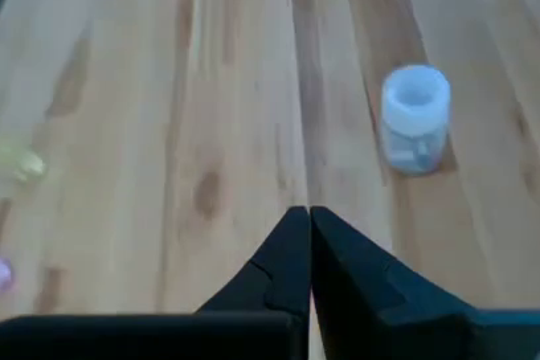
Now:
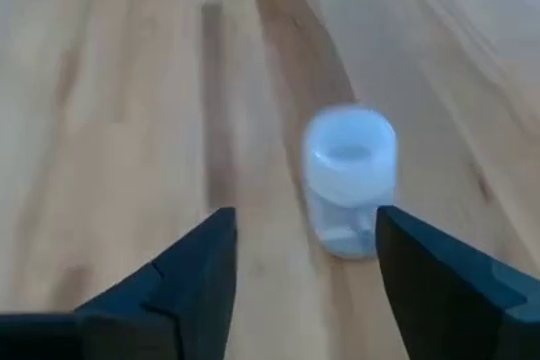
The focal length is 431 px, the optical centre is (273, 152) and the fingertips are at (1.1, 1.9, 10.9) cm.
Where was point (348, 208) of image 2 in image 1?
[411, 138]
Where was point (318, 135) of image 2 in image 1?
[392, 87]
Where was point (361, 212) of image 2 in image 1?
[421, 141]
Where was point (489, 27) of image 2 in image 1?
out of view
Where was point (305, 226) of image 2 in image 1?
[377, 146]
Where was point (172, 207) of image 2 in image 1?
[276, 129]
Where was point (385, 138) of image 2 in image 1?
[443, 90]
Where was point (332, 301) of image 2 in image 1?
[396, 205]
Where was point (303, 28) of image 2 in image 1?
out of view
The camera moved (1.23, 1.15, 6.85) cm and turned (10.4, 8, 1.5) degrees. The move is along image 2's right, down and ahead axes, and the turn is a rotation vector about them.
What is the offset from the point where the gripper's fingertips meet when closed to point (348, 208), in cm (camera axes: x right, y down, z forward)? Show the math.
In image 1: (411, 138)
Lens distortion: small
With the camera's turn undone = (411, 138) rotated by (-10.4, -8, -1.5) degrees = (349, 213)
Parallax in y = 213 − 208 = 5 px, too small to triangulate
Depth by eye ≈ 15.1 cm
Right of the camera = (x − centre x) × depth ÷ focal length = (348 − 273) × 15.1 ÷ 431 = 2.6 cm
Down from the camera = (y − centre y) × depth ÷ focal length = (208 − 152) × 15.1 ÷ 431 = 2.0 cm
Offset = (right, down, depth) − fingertips = (2.6, 2.0, 15.1) − (1.1, 1.9, 10.9) = (1.5, 0.1, 4.2) cm
Between the fingers? no
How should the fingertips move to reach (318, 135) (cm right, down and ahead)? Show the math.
In image 1: (392, 87)
Lens distortion: small
With the camera's turn undone = (392, 87) rotated by (-10.4, -8, -1.5) degrees = (328, 164)
Parallax in y = 164 − 135 = 29 px
Pixels from centre = 164 − 152 = 12 px
Depth = (focal length × move down − pixels from centre × move ahead) ÷ parallax = (431 × 1.15 − 12 × 6.85) ÷ 29 = (495.65 − 82.2) ÷ 29 = 413.45 ÷ 29 = 14.3 cm
Right of the camera = (x − centre x) × depth ÷ focal length = (318 − 273) × 14.3 ÷ 431 = 1.5 cm
Down from the camera = (y − centre y) × depth ÷ focal length = (135 − 152) × 14.3 ÷ 431 = -0.6 cm
Offset = (right, down, depth) − fingertips = (1.5, -0.6, 14.3) − (1.1, 1.9, 10.9) = (0.4, -2.5, 3.4) cm
Between the fingers? no
